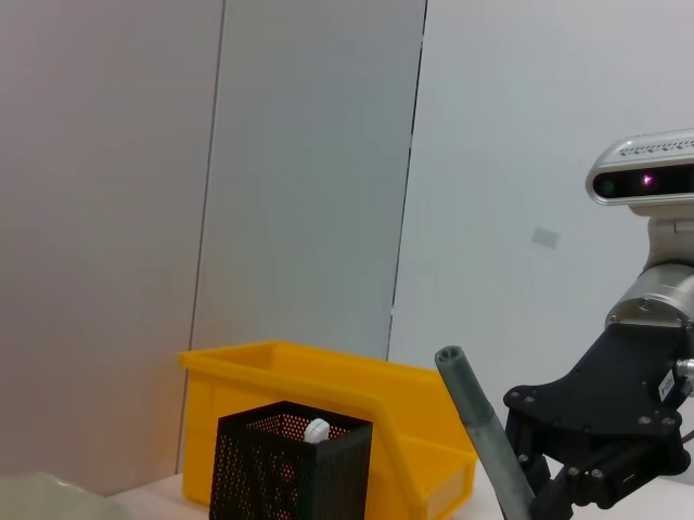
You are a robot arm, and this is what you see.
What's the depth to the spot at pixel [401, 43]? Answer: 0.89 meters
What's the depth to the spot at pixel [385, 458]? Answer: 0.45 meters
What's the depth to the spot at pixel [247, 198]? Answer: 0.65 meters
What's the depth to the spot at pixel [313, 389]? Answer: 0.47 meters
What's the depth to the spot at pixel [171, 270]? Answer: 0.57 meters
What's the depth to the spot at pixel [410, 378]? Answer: 0.58 meters
